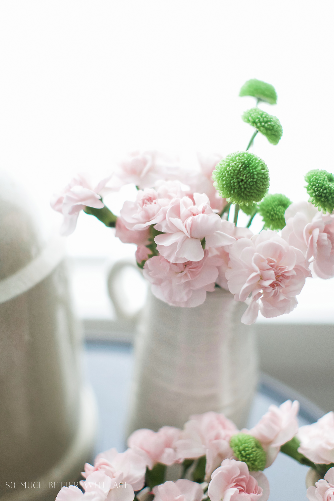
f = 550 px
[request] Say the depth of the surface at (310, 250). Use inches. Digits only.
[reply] 12
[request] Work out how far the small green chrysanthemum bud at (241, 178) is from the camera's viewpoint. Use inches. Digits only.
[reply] 12
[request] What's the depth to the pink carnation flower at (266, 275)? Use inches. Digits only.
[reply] 11
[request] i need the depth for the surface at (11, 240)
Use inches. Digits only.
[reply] 14
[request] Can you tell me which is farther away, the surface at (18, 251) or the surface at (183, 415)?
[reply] surface at (183, 415)
